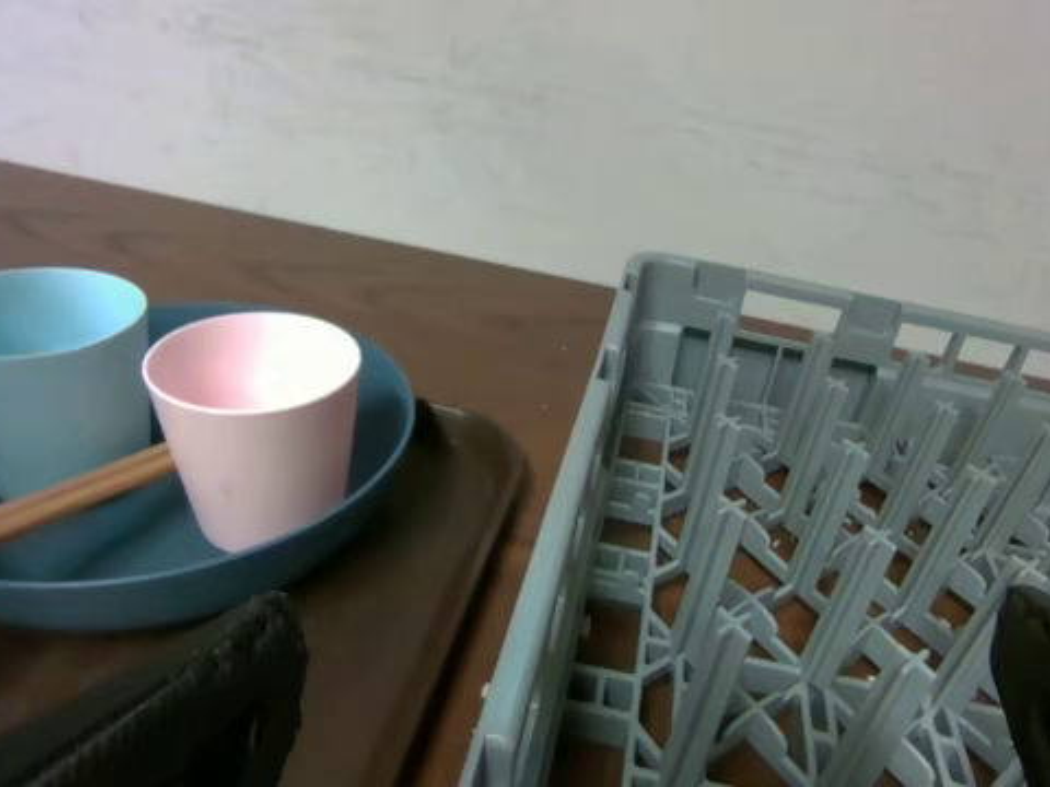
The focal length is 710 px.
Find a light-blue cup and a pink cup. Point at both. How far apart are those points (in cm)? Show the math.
Light-blue cup: at (42, 326), depth ≈ 29.5 cm
Pink cup: at (252, 372), depth ≈ 30.2 cm
Offset across the image ≈ 8.8 cm
Depth offset = 30.2 − 29.5 = 0.7 cm
Distance = √(offset across the image² + depth offset²) = √(8.8² + 0.7²) = 8.8 cm
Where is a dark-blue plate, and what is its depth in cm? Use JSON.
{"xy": [66, 591], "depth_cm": 21.9}
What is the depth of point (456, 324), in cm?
50.6
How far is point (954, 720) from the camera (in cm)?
27.1
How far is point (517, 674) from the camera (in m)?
0.160
